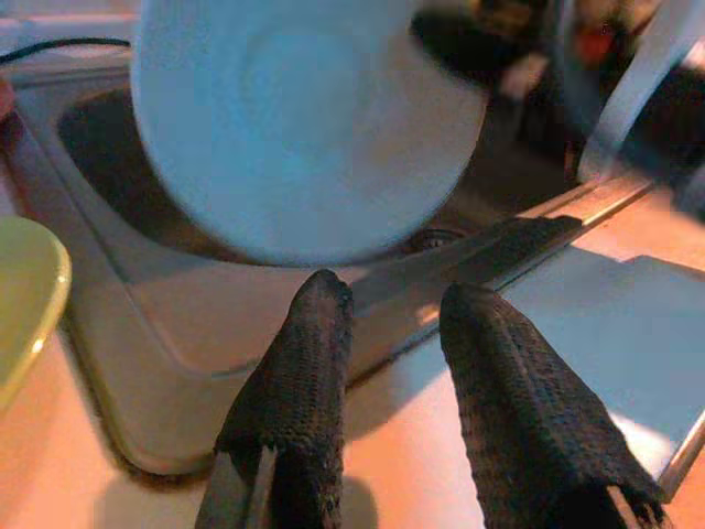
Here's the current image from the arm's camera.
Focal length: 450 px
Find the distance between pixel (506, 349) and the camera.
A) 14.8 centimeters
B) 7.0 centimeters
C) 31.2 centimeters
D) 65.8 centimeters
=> B) 7.0 centimeters
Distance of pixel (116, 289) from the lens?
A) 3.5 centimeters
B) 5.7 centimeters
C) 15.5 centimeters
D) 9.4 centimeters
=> C) 15.5 centimeters
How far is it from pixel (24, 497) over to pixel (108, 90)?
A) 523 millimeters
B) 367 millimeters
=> B) 367 millimeters
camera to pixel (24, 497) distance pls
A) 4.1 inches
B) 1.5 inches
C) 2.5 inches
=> A) 4.1 inches
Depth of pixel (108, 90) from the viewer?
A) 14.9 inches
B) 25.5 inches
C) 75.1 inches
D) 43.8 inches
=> A) 14.9 inches
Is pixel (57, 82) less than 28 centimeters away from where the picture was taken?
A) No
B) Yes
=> A) No
